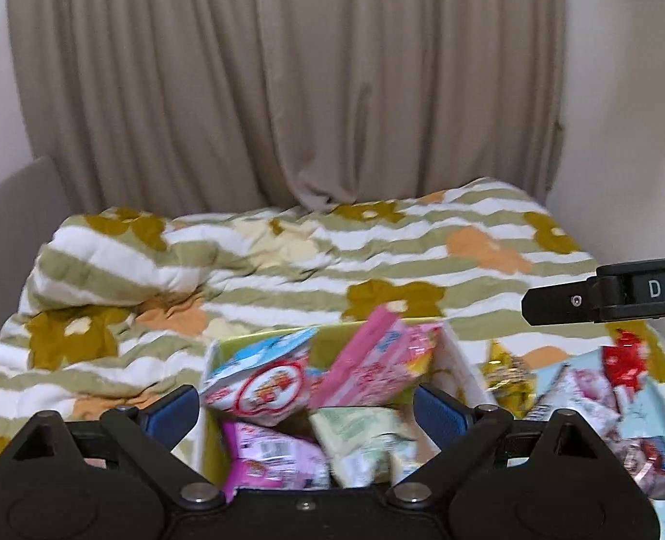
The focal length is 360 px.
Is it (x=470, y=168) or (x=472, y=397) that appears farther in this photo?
(x=470, y=168)

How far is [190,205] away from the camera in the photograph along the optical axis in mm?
1422

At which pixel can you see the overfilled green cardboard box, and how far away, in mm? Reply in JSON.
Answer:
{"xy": [458, 363], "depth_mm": 345}

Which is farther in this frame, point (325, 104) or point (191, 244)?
point (325, 104)

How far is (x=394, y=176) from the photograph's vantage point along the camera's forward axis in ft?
4.634

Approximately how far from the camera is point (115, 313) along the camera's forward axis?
0.770 metres

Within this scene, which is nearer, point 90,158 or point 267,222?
point 267,222

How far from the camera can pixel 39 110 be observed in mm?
957

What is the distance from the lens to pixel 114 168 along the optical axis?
47.82 inches

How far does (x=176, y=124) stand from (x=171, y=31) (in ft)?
1.224

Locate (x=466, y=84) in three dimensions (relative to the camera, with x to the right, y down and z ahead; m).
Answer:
(0.538, -0.747, 1.235)

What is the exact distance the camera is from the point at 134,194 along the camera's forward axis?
131.0 cm

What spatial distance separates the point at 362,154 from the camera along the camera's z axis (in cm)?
131.5

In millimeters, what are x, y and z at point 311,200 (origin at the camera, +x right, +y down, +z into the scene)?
(-72, -252, 1291)

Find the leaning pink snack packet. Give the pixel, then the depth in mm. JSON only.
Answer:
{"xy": [367, 363], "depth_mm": 326}

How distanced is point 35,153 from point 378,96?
1.367 m

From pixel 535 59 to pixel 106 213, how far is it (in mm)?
1851

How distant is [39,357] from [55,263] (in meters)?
0.223

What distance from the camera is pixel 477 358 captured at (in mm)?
723
